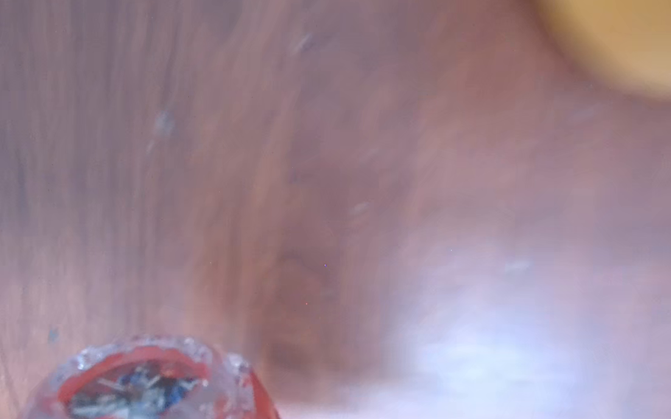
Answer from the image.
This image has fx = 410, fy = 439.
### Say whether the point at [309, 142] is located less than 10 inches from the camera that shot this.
Yes.

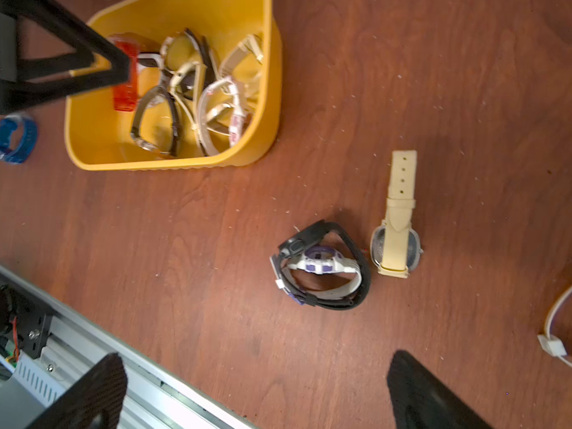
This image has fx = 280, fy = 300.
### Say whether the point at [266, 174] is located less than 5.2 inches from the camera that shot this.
No.

